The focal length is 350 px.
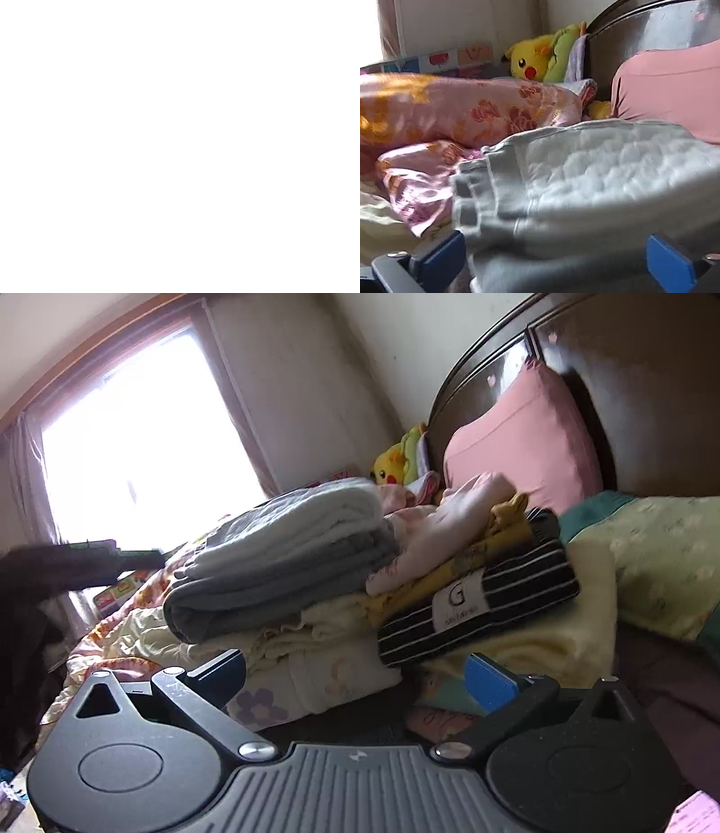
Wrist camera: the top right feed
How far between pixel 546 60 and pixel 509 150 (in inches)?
47.61

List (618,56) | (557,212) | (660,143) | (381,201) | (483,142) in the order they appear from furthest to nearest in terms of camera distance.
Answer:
(618,56) > (483,142) > (381,201) > (660,143) > (557,212)

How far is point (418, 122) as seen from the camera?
712 millimetres

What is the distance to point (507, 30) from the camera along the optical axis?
64.63 inches

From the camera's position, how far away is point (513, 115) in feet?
2.542

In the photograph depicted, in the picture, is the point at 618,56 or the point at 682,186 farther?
the point at 618,56

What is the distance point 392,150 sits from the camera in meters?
0.686

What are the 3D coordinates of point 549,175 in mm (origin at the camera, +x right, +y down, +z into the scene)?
(7, 21, 254)

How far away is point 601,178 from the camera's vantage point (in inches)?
9.56

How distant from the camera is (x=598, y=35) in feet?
4.149

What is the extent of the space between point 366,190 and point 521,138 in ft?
1.454

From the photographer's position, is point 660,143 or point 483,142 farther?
point 483,142

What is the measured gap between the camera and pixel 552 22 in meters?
1.643

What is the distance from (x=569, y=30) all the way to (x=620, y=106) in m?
0.508

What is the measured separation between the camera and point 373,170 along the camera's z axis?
2.165ft

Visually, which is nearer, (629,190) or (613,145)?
(629,190)

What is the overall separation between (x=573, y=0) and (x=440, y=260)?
4.990 feet

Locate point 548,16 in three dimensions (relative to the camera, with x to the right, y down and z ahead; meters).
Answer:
(0.036, -0.652, 1.660)

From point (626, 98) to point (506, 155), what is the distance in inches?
30.63

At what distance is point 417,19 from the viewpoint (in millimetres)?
1428

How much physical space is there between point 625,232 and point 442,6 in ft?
4.981

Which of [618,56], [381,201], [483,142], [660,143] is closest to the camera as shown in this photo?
[660,143]

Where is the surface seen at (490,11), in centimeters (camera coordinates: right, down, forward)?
(-24.3, -64.8, 157.7)
